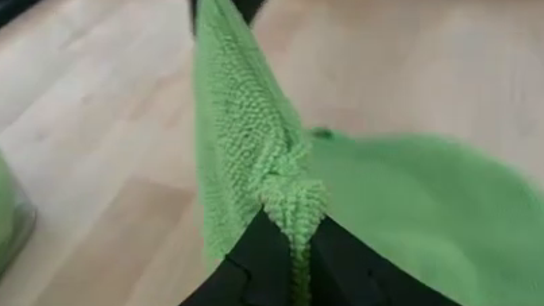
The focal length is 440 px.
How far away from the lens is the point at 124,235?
0.790ft

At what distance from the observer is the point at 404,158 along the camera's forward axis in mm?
243

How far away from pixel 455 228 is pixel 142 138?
0.671 ft

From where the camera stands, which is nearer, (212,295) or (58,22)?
(212,295)

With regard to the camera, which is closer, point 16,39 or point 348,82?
point 348,82

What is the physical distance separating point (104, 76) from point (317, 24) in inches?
7.49

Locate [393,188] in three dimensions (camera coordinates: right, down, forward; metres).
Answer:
(0.062, 0.018, 0.228)

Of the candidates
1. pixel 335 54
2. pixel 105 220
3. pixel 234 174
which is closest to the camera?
pixel 234 174

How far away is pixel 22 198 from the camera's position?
250mm

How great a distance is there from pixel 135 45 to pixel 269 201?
346 millimetres

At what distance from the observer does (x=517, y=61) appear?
303 millimetres

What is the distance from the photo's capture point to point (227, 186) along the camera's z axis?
0.124 metres

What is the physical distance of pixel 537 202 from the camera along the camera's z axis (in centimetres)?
21.0

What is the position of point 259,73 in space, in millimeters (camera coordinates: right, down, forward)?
(-4, -24, 130)

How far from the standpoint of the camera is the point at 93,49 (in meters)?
0.411

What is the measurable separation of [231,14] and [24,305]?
0.183 m

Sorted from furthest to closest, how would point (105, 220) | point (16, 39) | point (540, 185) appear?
1. point (16, 39)
2. point (105, 220)
3. point (540, 185)

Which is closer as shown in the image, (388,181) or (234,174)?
(234,174)

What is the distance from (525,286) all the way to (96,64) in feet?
1.180

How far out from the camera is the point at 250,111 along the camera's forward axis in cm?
12.5

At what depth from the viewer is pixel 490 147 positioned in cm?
25.0

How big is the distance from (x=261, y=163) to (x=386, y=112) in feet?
0.609

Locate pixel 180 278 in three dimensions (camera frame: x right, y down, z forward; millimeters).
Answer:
(-46, 62, 216)
